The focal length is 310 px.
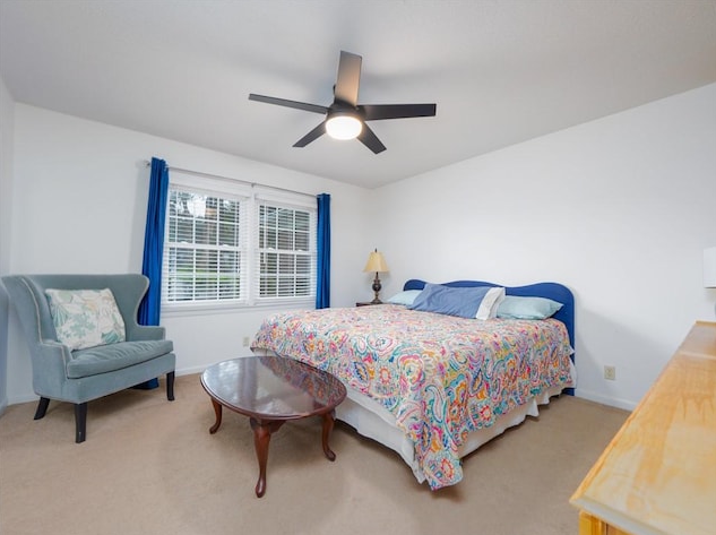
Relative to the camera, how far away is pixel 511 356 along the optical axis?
80.2 inches

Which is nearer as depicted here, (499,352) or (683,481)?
(683,481)

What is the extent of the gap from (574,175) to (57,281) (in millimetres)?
4553

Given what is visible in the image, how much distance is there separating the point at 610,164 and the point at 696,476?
9.79 ft

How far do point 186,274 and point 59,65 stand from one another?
196 centimetres

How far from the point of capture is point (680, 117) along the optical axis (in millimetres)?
2339

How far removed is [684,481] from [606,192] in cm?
291

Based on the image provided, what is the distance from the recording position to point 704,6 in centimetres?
156

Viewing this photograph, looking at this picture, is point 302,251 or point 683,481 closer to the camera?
point 683,481

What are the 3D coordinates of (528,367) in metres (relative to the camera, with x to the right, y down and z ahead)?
(1.22, 0.71, 2.20)

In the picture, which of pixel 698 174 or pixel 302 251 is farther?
pixel 302 251

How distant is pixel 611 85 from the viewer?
223cm

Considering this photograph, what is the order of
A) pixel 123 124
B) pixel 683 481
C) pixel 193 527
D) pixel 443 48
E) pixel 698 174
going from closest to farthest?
pixel 683 481, pixel 193 527, pixel 443 48, pixel 698 174, pixel 123 124

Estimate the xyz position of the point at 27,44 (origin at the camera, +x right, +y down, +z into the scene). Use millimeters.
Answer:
(-2031, -1371, 1920)

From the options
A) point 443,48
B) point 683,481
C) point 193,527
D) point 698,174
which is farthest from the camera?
point 698,174

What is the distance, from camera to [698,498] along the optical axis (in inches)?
17.4

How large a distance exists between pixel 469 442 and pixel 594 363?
1.70m

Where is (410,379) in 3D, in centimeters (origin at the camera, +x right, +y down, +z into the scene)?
(26, 56, 155)

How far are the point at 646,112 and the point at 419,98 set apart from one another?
1847mm

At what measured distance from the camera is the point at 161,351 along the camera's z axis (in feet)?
8.40

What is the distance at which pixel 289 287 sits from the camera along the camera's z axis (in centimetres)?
422

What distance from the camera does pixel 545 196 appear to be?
304cm

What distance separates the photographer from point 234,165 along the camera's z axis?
3666 millimetres
